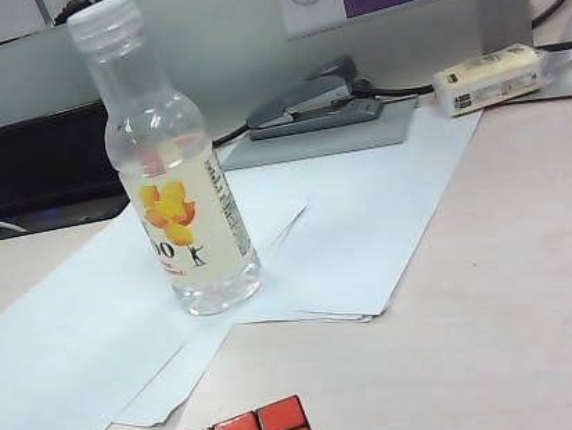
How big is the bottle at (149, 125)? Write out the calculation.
True span ≈ 20.0 cm
Edge pixels: (91, 6), (236, 302)
Apparent span = √((236 − 91)² + (302 − 6)²) = 330 px
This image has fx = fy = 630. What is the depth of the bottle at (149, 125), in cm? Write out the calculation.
Depth = focal length × true span ÷ apparent span = 630 × 20.0 ÷ 330 = 38.2 cm
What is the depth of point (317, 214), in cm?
49.2
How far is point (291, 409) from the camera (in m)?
0.252
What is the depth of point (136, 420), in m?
0.367
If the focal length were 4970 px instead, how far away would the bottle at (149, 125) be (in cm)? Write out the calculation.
Depth = focal length × true span ÷ apparent span = 4970 × 20.0 ÷ 330 = 301.2 cm
